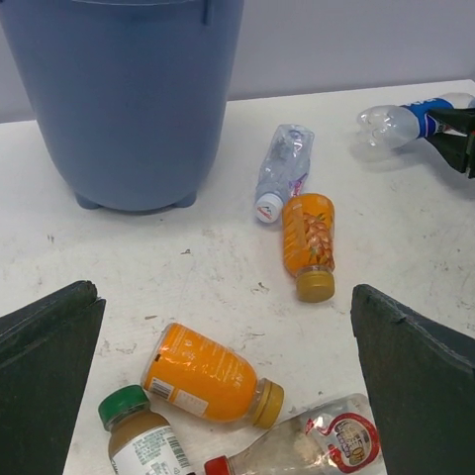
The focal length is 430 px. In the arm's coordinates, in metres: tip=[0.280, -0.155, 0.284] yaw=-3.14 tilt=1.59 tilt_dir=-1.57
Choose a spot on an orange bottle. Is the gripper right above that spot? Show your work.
Orange bottle: at (198, 375)
Going straight down, the gripper lands at: (189, 472)
Gap right in the image ≈ 0.000 m
Gap up in the image ≈ 0.060 m
Image right, in the arm's axes = (cos(yaw), sin(yaw)) = (cos(-3.14), sin(-3.14)) = (-1.000, -0.002)
Image up, in the arm's axes = (-sin(yaw), cos(yaw)) = (0.002, -1.000)
Move = gap right × image right + gap up × image up = 0.000 × (-1.000, -0.002) + 0.060 × (0.002, -1.000) = (0.000, -0.060) m
New position = tip + move = (0.280, -0.155) + (0.000, -0.060) = (0.280, -0.215) m
Distance to move = √(0.000² + (-0.060)²) = 0.060 m
Lined up (within 0.02 m)? 0.060 ≥ 0.02, so no
